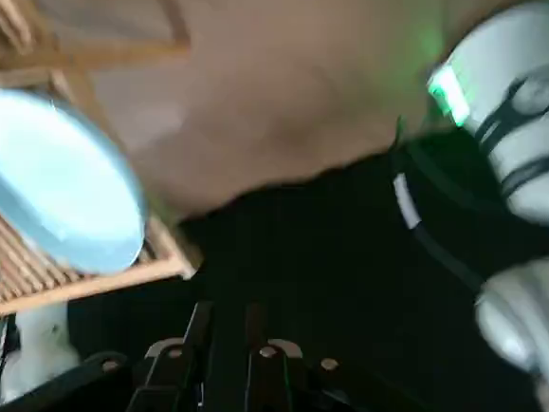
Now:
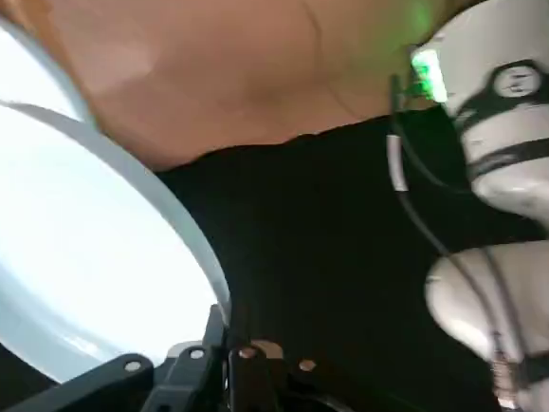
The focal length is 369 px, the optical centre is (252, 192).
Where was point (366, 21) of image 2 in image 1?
[372, 60]
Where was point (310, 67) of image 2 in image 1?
[326, 107]
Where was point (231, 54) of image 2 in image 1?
[252, 103]
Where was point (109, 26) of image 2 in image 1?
[142, 91]
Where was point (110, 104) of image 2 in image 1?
[147, 159]
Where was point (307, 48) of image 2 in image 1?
[321, 91]
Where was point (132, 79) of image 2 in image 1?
[165, 134]
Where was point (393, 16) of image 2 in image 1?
[398, 53]
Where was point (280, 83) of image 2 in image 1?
[299, 124]
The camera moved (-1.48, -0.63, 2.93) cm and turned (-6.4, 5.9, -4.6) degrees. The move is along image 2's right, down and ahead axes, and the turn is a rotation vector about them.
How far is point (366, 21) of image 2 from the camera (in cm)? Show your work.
Same point in image 1: (372, 60)
Lens distortion: small
With the camera's turn undone = (372, 60) rotated by (6.4, -5.9, 4.6) degrees = (348, 25)
Shift in x = 348 - 366 = -18 px
Pixels from centre = 348 - 252 = 96 px
Depth = (focal length · move right - pixels from centre · move ahead) / shift = (369 · (-1.48) - 96 · 2.93) / (-18) = (-546.12 - 281.28) / (-18) = -827.4 / (-18) = 46.0 cm
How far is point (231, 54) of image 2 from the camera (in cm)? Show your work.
Same point in image 1: (252, 103)
Lens distortion: small
With the camera's turn undone = (252, 103) rotated by (6.4, -5.9, 4.6) degrees = (222, 56)
Shift in x = 222 - 231 = -9 px, too small to triangulate
Estimated depth ≈ 51.1 cm
